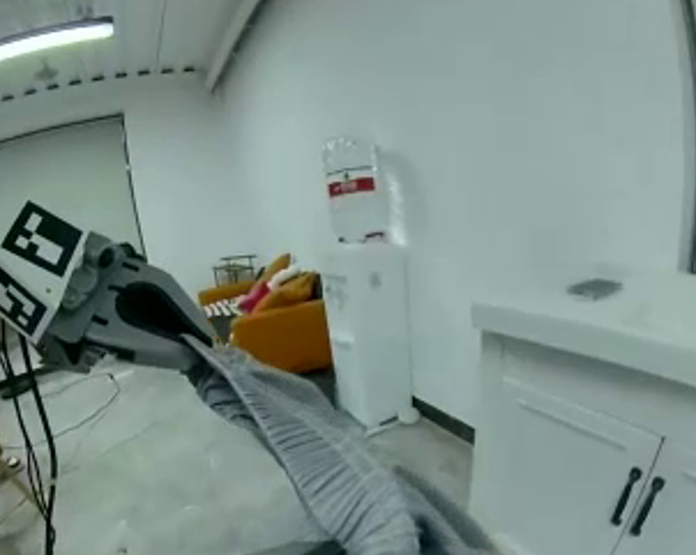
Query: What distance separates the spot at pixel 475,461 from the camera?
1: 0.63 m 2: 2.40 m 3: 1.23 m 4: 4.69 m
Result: 1
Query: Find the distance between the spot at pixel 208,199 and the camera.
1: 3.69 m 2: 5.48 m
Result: 1
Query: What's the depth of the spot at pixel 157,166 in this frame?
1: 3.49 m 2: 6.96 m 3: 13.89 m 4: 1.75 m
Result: 1
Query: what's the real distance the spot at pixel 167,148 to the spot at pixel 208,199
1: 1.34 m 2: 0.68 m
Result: 2
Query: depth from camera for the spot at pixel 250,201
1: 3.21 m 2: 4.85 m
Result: 1
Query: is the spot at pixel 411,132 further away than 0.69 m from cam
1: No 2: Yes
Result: 2
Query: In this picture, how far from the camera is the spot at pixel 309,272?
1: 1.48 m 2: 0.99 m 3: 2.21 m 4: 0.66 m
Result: 3
